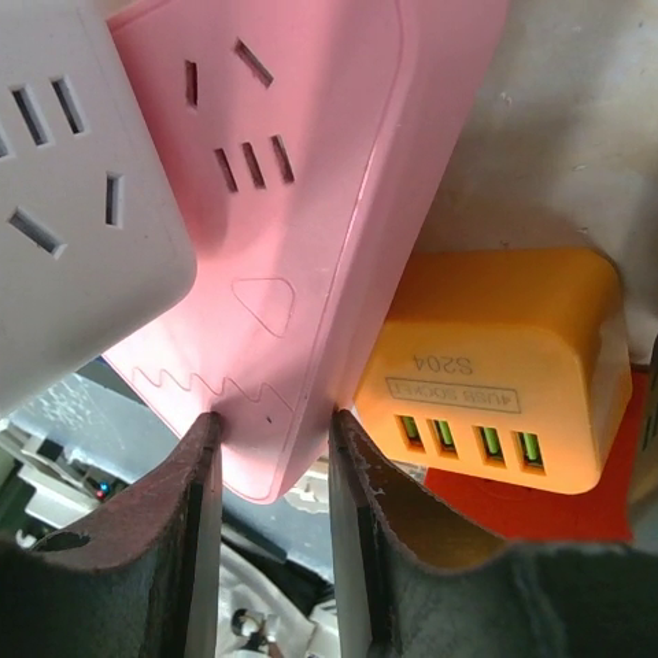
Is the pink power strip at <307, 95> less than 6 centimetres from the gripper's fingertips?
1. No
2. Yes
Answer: 1
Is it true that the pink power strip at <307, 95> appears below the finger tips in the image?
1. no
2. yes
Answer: 1
